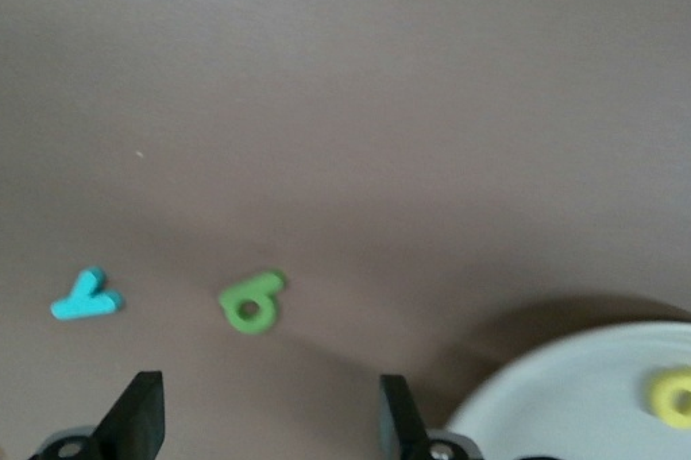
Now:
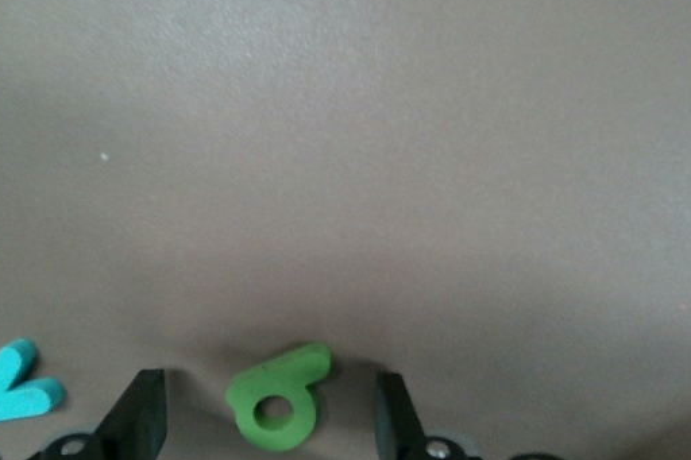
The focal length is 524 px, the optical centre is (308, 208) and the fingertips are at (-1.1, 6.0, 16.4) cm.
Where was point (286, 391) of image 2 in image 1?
[256, 298]
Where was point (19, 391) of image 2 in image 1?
[96, 298]
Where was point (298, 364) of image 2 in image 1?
[264, 283]
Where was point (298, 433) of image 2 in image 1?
[265, 323]
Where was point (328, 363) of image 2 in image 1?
[282, 283]
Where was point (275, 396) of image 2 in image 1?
[250, 301]
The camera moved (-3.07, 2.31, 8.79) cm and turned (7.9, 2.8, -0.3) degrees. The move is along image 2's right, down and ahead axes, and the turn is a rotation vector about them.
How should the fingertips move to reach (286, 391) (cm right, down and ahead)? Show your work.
Match in image 1: (256, 298)
Lens distortion: small
With the camera's turn undone = (256, 298) rotated by (-7.9, -2.8, 0.3) degrees = (227, 375)
Shift in x = 227 - 286 = -59 px
Pixels from centre = 227 - 308 = -81 px
Depth = (focal length * move right - pixels from centre * move ahead) / shift = (524 * (-3.07) - (-81) * 8.79) / (-59) = (-1608.68 - (-711.99)) / (-59) = -896.69 / (-59) = 15.2 cm
Right of the camera = (x - centre x) * depth / focal length = (286 - 308) * 15.2 / 524 = -0.6 cm
Down from the camera = (y - centre y) * depth / focal length = (391 - 208) * 15.2 / 524 = 5.3 cm
From the fingertips = (right, down, depth) - fingertips = (-0.6, 5.3, 15.2) - (-1.1, 6.0, 16.4) = (0.5, -0.7, -1.2) cm
Is that point where the fingertips would close? yes
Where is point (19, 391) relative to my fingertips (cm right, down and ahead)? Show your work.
Match in image 1: (96, 298)
Lens distortion: small
With the camera's turn undone = (96, 298) rotated by (-7.9, -2.8, 0.3) degrees = (57, 376)
Shift in x = 57 - 19 = 38 px
Pixels from centre = 57 - 308 = -251 px
Depth = (focal length * move right - pixels from centre * move ahead) / shift = (524 * (-3.07) - (-251) * 8.79) / 38 = (-1608.68 - (-2206.29)) / 38 = 597.61 / 38 = 15.7 cm
Right of the camera = (x - centre x) * depth / focal length = (19 - 308) * 15.7 / 524 = -8.7 cm
Down from the camera = (y - centre y) * depth / focal length = (391 - 208) * 15.7 / 524 = 5.5 cm
From the fingertips = (right, down, depth) - fingertips = (-8.7, 5.5, 15.7) - (-1.1, 6.0, 16.4) = (-7.6, -0.5, -0.7) cm
Is that point where the fingertips would close? no
